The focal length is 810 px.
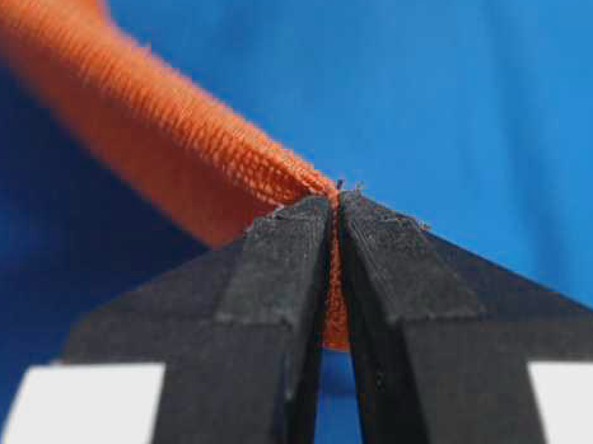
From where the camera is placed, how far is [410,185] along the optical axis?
1.059 feet

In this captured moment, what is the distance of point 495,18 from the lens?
0.343 meters

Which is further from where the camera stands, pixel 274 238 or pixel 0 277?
pixel 0 277

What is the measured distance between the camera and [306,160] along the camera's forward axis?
0.327 metres

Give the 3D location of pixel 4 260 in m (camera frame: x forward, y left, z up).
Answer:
(0.320, 0.115, -0.015)

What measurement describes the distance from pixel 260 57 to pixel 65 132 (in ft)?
0.287

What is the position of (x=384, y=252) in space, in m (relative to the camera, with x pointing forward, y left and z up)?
(0.106, -0.012, -0.004)

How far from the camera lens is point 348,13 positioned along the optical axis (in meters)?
0.347

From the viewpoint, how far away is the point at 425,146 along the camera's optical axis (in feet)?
1.074

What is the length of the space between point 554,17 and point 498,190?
0.084 m

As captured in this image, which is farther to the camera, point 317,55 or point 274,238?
point 317,55

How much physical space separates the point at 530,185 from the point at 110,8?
19.4 centimetres

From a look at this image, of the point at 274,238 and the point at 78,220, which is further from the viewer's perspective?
the point at 78,220

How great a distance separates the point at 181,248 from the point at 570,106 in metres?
0.169

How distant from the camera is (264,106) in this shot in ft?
1.100

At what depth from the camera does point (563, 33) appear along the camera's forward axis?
34.0 cm

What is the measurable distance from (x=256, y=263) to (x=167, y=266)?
0.220 meters

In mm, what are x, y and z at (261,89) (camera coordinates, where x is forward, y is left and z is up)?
(338, 15, 56)

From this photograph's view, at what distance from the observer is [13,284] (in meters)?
0.316

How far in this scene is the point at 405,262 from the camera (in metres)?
0.102

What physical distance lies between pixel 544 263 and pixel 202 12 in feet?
0.582
